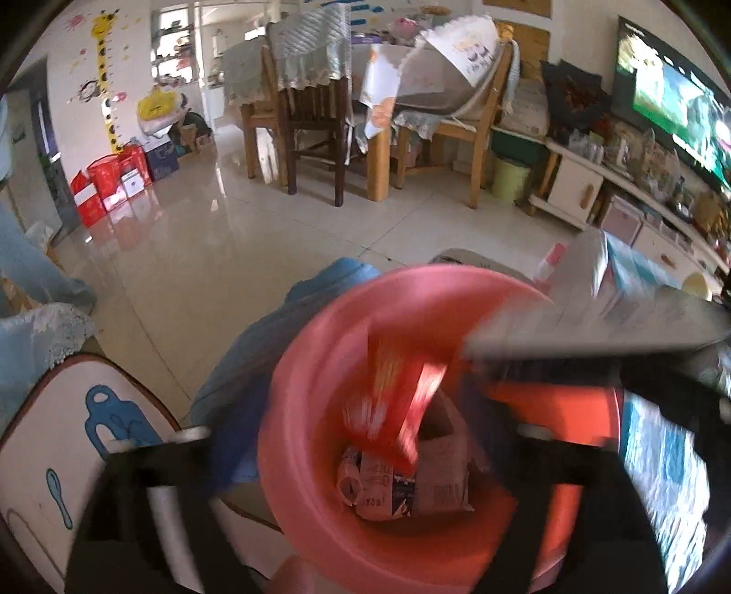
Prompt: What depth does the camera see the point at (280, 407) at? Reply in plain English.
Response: The point at (280, 407) lies at roughly 12.3 cm from the camera.

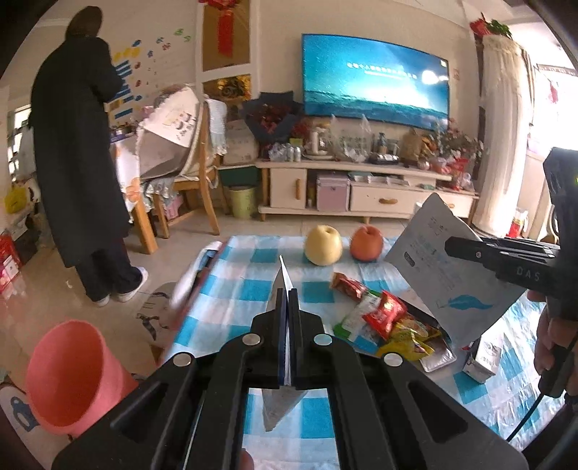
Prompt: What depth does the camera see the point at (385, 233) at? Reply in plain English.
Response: The point at (385, 233) lies at roughly 144.8 cm from the camera.

